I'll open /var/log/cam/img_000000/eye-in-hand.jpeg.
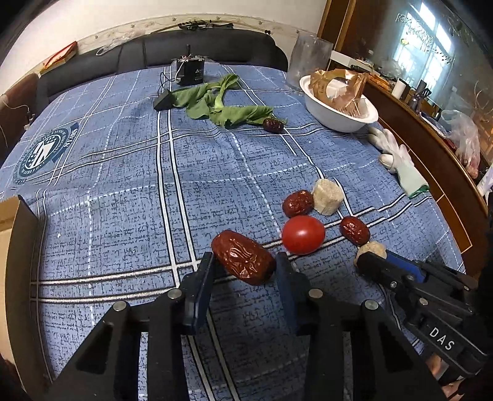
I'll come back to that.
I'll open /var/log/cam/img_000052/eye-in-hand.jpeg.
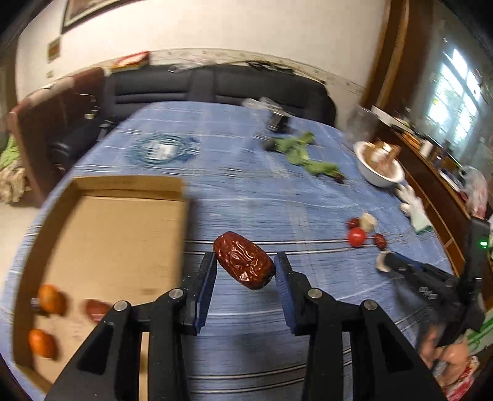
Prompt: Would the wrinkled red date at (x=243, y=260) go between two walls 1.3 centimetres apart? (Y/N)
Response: N

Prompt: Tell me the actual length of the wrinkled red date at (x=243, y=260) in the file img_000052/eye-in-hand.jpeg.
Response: It's about 4.4 centimetres long.

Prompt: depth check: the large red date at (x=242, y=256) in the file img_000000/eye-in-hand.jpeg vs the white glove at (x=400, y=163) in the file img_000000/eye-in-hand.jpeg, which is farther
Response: The white glove is further.

